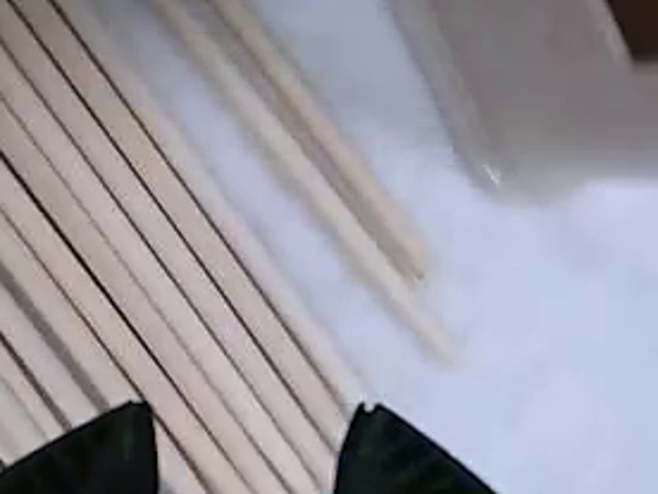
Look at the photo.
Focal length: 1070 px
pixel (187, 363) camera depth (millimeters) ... 204
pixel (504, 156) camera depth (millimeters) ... 219
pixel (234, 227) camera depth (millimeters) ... 206
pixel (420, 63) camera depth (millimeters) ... 217
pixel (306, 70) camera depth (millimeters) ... 211
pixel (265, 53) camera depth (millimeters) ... 202
